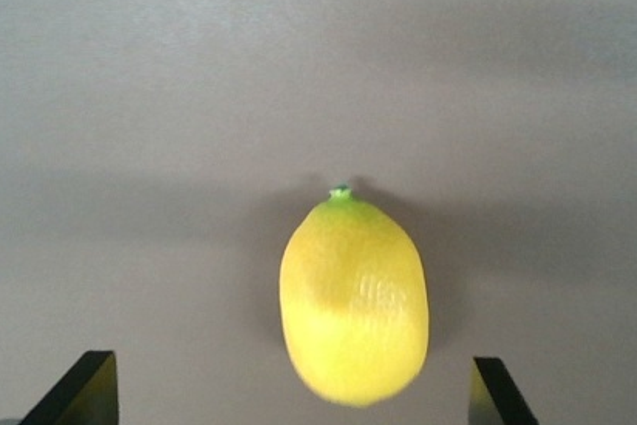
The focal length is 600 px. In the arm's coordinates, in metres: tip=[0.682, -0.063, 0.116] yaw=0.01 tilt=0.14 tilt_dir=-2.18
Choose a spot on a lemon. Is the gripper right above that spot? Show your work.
Lemon: pixel (356, 297)
Spot straight below the gripper: (319, 285)
Gap right in the picture ≈ 0.014 m
Gap up in the picture ≈ -0.004 m
Picture right, in the arm's axes = (cos(yaw), sin(yaw)) = (cos(0.01), sin(0.01)) = (1.000, 0.010)
Picture up, in the arm's axes = (-sin(yaw), cos(yaw)) = (-0.010, 1.000)
Move = gap right × picture right + gap up × picture up = 0.014 × (1.000, 0.010) + (-0.004) × (-0.010, 1.000) = (0.014, -0.004) m
New position = tip + move = (0.682, -0.063) + (0.014, -0.004) = (0.696, -0.067) m
Distance to move = √(0.014² + (-0.004)²) = 0.015 m
Lined up (within 0.02 m)? 0.015 < 0.02, so yes
